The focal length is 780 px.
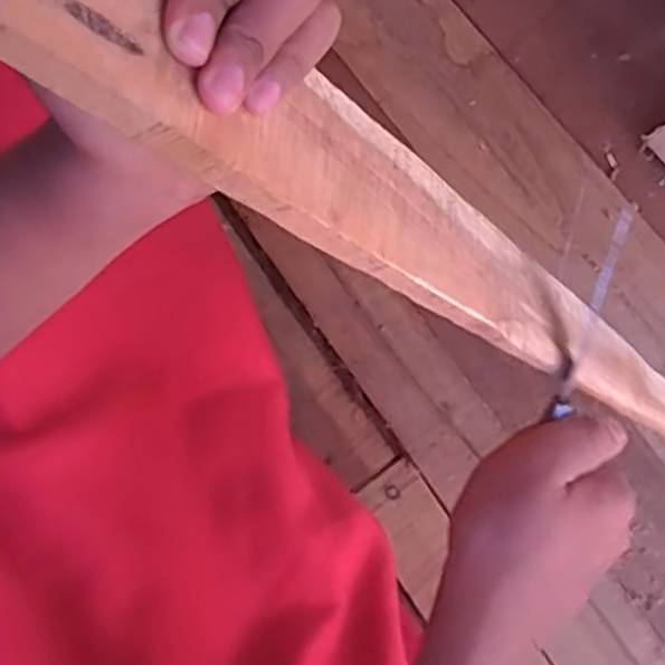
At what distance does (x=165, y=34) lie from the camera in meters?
0.212

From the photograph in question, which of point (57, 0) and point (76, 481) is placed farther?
point (76, 481)

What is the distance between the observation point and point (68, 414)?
428 mm

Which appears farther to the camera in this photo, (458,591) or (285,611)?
(285,611)

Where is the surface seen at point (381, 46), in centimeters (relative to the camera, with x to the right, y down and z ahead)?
(4.3, -25.1, 64.6)

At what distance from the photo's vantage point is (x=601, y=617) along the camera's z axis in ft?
1.904

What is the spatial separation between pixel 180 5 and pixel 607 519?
0.965ft

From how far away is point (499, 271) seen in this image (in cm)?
33.9

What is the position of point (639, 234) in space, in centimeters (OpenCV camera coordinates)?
(25.1, -8.4, 63.4)

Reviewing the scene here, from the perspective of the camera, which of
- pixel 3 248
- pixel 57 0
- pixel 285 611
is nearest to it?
pixel 57 0

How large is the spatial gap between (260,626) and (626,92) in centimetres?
50.4

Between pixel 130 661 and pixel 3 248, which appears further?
pixel 130 661

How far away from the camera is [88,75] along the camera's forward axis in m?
0.194

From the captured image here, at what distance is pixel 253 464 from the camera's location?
506 millimetres

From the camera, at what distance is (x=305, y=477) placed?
53.4 centimetres

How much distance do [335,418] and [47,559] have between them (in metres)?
0.230

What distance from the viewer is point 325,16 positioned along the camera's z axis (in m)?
0.241

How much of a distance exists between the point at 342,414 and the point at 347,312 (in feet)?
0.244

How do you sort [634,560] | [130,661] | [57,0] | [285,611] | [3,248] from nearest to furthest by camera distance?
[57,0]
[3,248]
[130,661]
[285,611]
[634,560]

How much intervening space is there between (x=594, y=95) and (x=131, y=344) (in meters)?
0.447

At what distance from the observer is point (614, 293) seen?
2.047ft

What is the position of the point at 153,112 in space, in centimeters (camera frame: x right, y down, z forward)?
(-4.9, -6.1, 20.7)

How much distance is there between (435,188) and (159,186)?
116 millimetres
